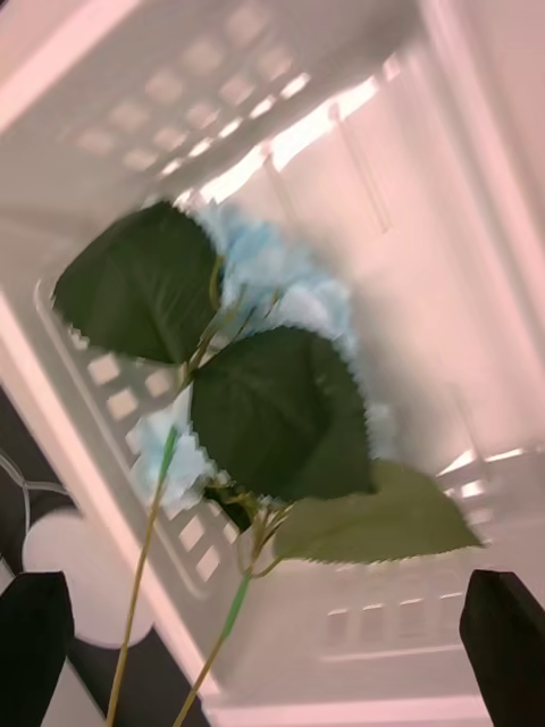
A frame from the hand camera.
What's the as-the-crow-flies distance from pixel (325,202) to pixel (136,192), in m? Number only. 0.129
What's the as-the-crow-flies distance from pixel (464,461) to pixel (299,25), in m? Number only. 0.272
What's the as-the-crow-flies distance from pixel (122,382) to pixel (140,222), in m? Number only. 0.105
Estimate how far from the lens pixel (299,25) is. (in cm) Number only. 22.3
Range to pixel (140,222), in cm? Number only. 24.7
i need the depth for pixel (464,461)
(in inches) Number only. 11.5
